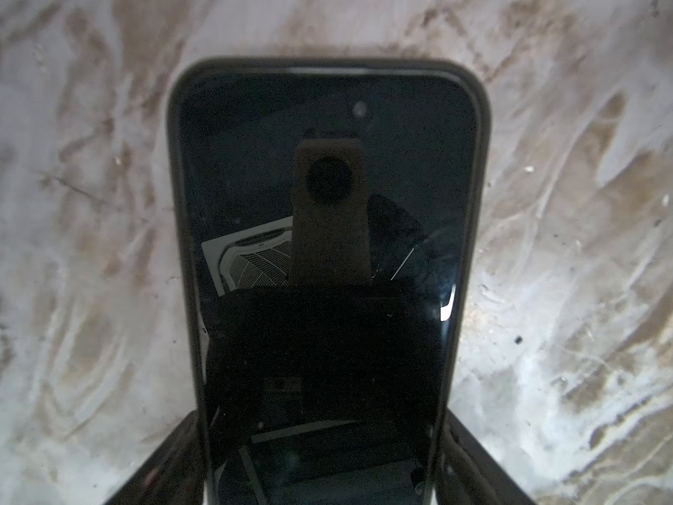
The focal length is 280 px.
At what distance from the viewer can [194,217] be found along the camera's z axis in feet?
0.252

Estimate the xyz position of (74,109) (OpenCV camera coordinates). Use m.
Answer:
(-0.069, -0.035, 0.072)

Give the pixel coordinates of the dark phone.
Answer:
(324,131)

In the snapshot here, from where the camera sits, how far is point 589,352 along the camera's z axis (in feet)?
0.309

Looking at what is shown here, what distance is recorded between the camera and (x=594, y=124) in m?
0.080

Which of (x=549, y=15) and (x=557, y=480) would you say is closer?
(x=549, y=15)

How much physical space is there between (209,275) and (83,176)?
0.043 m

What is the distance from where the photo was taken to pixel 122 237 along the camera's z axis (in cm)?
8.0

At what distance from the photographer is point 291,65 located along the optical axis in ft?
0.238

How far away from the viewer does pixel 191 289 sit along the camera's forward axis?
3.23 inches

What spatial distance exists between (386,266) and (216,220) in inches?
1.91

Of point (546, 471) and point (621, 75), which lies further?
point (546, 471)

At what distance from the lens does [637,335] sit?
9.4 centimetres

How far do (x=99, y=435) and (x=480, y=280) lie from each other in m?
0.138

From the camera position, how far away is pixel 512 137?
0.262ft

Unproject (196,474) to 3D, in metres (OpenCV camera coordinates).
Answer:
(-0.041, 0.060, 0.078)
